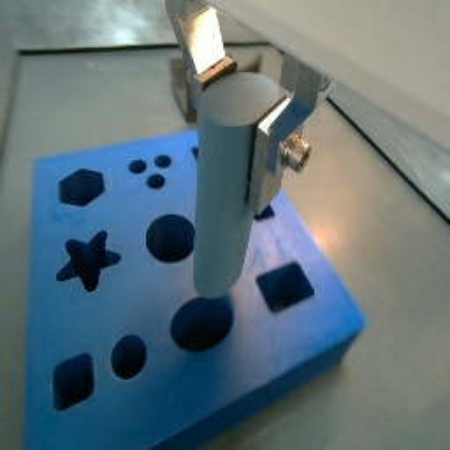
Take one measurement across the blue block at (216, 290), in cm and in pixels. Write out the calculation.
Actual span ~ 24.0 cm
Endpoints: (30, 290), (345, 290)
Span in the image = 345 - 30 = 315 px
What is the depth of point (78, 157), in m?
0.279
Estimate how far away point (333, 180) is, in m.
0.390
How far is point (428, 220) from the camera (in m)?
0.365
